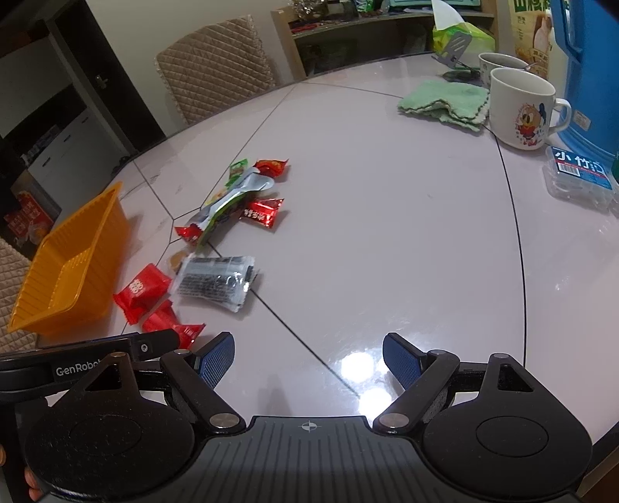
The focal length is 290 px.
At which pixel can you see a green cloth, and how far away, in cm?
(444, 101), 29.9 cm

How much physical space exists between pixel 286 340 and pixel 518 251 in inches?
8.35

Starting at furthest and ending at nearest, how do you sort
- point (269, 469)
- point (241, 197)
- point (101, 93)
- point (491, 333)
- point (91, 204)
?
point (101, 93)
point (91, 204)
point (241, 197)
point (491, 333)
point (269, 469)

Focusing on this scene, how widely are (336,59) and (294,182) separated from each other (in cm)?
119.4

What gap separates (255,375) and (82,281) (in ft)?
0.728

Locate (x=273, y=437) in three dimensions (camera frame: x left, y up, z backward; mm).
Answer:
(8, -35, -52)

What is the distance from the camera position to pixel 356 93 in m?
0.435

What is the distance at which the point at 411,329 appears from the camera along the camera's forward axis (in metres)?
0.199

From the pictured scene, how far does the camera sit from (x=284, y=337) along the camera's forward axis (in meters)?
0.225

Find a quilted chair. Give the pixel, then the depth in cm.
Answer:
[216,77], 94.4 cm

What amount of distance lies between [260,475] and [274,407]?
16.7cm

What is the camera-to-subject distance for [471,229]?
0.228m

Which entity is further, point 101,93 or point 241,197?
point 101,93

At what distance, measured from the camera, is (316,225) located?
281mm

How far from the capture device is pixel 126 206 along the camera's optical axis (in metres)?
0.447

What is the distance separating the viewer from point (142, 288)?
266mm

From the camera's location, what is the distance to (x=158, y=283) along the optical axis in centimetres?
27.7

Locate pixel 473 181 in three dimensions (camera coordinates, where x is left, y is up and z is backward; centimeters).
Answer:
(-17.0, 9.0, -25.8)
